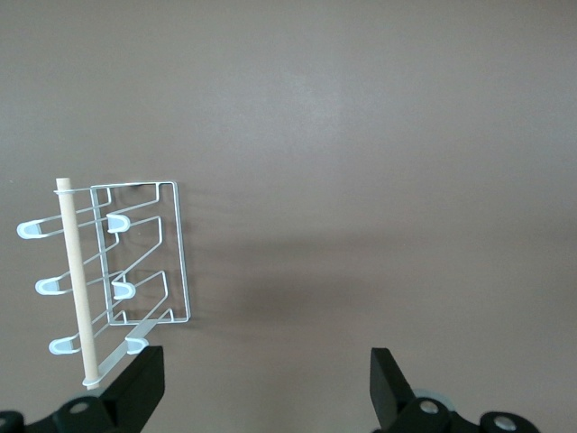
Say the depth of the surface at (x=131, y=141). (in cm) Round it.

53 centimeters

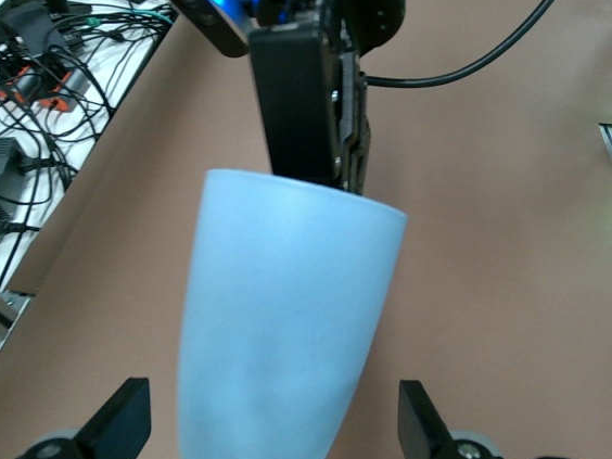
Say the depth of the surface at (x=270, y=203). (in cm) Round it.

17 centimeters

